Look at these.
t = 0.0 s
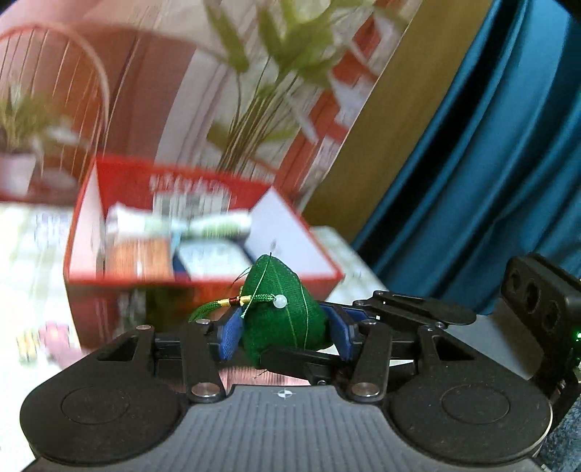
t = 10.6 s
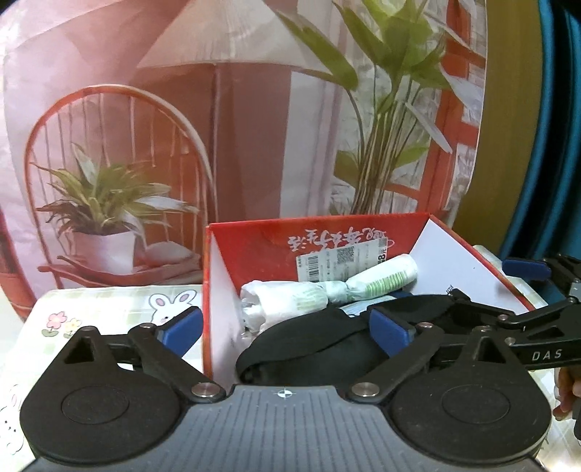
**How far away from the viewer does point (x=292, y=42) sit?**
30.5 cm

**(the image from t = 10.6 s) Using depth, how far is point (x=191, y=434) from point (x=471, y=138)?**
58.7 cm

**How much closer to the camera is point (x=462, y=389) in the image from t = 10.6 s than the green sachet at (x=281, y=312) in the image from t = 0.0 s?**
8.9 cm

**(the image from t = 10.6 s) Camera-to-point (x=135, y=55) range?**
27.2 cm

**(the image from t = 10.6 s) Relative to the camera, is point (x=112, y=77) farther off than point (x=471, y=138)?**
No

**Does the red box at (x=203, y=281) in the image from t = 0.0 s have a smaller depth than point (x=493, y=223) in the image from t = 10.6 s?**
Yes

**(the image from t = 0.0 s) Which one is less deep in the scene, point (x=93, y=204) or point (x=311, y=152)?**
Point (x=93, y=204)

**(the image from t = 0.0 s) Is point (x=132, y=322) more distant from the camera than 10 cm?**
Yes

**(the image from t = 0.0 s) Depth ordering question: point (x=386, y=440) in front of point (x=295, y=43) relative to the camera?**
Yes

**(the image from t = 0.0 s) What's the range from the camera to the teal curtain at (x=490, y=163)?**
43.2 cm

